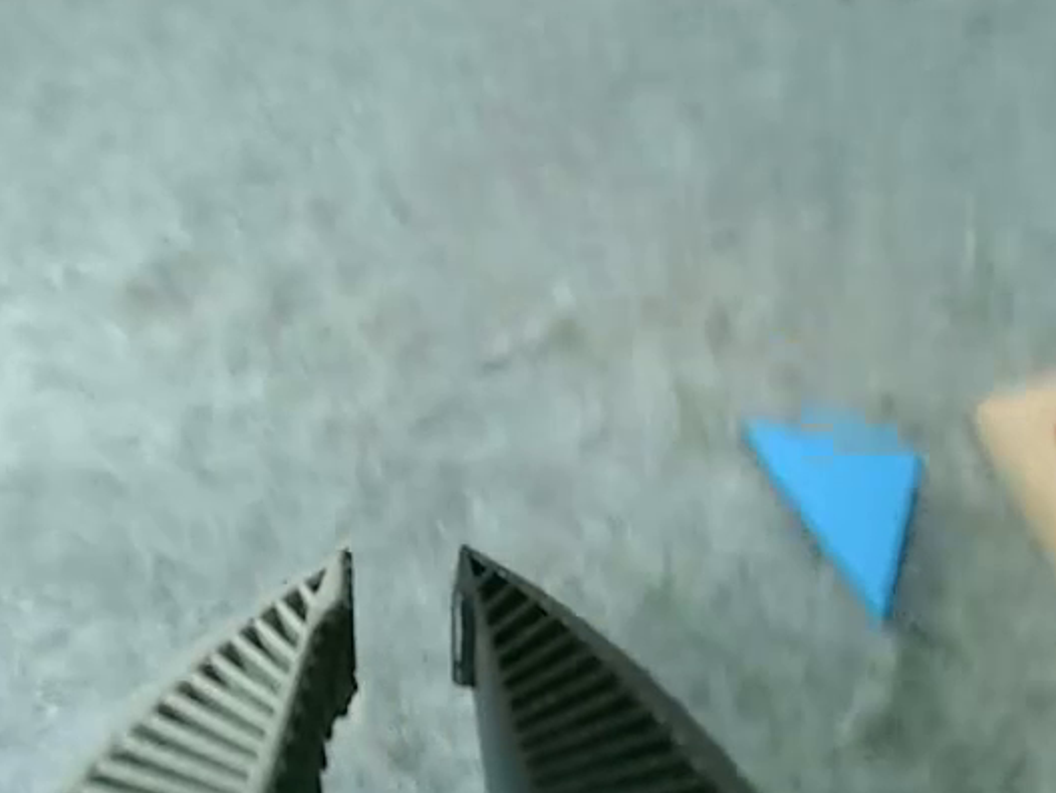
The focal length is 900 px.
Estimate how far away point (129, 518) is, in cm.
22.8
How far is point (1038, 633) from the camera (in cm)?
16.5
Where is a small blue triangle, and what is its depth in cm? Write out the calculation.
Position in the image: (852, 474)
Edges: (808, 527), (910, 452)
Size in the image = √((910 - 808)² + (527 - 452)²) = 127 px
Physical size ≈ 2.4 cm
Distance = focal length × physical size / size in the image = 900 × 2.4 / 127 = 17.0 cm
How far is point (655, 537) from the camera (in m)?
0.191
